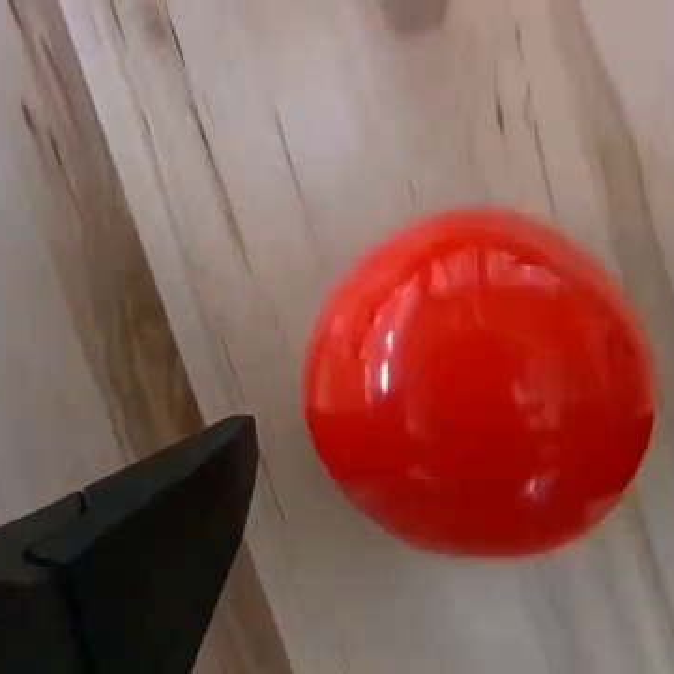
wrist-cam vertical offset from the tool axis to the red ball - 2.0 centimeters up
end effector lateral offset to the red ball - 0.3 centimeters to the left
